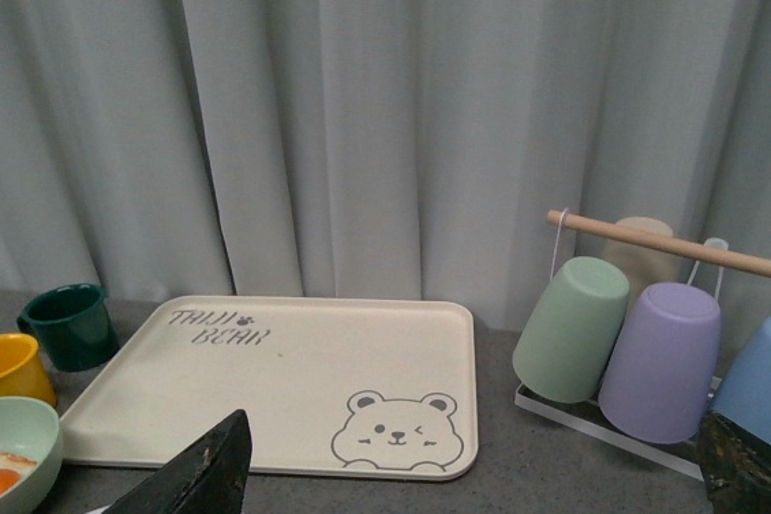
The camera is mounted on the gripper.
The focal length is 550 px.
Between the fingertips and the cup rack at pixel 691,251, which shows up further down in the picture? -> In the picture, the fingertips appear further down.
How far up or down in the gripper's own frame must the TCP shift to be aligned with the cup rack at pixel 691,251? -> Shift 11.9 cm down.
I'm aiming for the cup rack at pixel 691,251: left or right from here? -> Right, judging by the image.
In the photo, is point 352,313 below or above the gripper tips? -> In the photo, point 352,313 is above the gripper tips.
